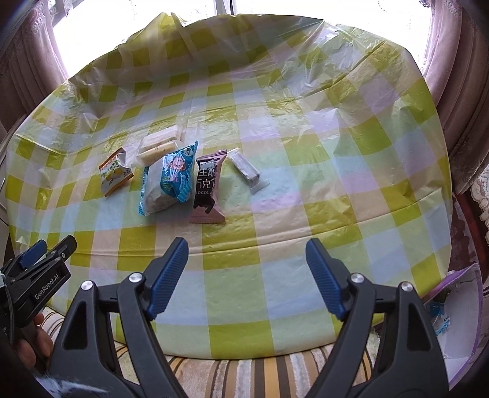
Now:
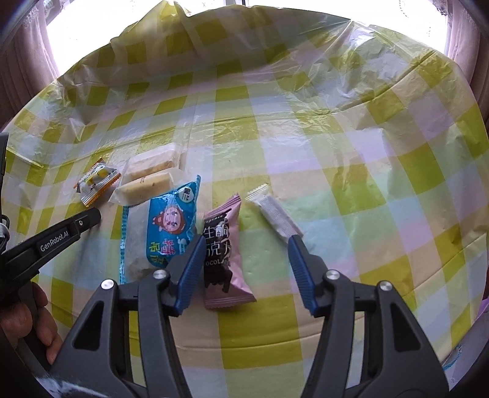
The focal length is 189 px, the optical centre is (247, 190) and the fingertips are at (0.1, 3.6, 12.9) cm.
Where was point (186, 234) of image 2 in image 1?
[186, 172]
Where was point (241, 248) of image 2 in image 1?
[219, 185]
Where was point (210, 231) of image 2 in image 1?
[204, 172]
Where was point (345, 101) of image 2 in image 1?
[308, 90]
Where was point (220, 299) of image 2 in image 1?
[202, 218]
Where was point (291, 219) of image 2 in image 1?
[253, 166]
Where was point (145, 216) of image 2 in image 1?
[161, 164]
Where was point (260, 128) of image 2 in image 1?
[238, 113]
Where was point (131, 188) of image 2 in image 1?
[148, 154]
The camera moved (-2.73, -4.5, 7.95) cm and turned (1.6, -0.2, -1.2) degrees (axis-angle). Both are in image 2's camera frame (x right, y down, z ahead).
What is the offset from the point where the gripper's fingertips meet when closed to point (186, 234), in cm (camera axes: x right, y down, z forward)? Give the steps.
In image 1: (186, 172)
Lens distortion: too large to triangulate
Depth ≈ 11.4 cm
Right of the camera ≈ -3.9 cm
Down from the camera ≈ 2.8 cm
From the fingertips = (right, down, depth) − fingertips = (-3.9, 2.8, 11.4) − (0.1, 3.6, 12.9) = (-4.0, -0.8, -1.5) cm
Between the fingers? maybe
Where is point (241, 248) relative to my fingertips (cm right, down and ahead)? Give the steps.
In image 1: (219, 185)
Lens distortion: small
Without the rotation = (219, 185) rotated by (-1.6, 0.2, 1.2) degrees = (220, 190)
Parallax in y = 190 − 248 = -58 px
Pixels from centre = 190 − 190 = 0 px
Depth = (focal length × move down − pixels from centre × move ahead) ÷ parallax = (189 × (-4.5) − 0 × 7.95) ÷ (-58) = (-850.5 − 0) ÷ (-58) = -850.5 ÷ (-58) = 14.7 cm
Right of the camera = (x − centre x) × depth ÷ focal length = (241 − 247) × 14.7 ÷ 189 = -0.5 cm
Down from the camera = (y − centre y) × depth ÷ focal length = (248 − 190) × 14.7 ÷ 189 = 4.5 cm
From the fingertips = (right, down, depth) − fingertips = (-0.5, 4.5, 14.7) − (0.1, 3.6, 12.9) = (-0.6, 0.9, 1.8) cm
Between the fingers? maybe
